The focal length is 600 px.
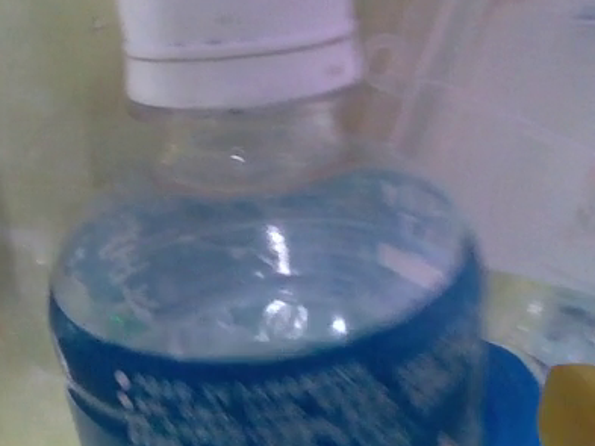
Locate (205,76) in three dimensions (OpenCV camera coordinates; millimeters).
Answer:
(-11, -17, 68)

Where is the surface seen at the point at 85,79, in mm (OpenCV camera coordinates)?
(-37, -25, 100)

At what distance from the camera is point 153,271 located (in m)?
0.071

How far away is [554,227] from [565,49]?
0.047 m

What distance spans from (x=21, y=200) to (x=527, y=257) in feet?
0.420

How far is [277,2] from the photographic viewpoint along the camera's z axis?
6.5cm

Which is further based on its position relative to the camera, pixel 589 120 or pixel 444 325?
pixel 589 120

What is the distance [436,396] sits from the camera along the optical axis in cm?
7.2

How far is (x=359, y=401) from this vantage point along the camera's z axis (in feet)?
0.217

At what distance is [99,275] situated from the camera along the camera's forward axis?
0.074m

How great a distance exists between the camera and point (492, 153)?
0.460 ft

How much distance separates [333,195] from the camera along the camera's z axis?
0.247ft

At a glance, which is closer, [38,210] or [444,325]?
[444,325]

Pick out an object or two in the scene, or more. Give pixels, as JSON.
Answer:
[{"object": "clear bottle", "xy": [264, 309]}]

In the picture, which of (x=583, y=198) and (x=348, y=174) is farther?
(x=583, y=198)

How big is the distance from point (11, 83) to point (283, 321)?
0.064 metres

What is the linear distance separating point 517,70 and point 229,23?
0.091m

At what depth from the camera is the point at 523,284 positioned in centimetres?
17.7
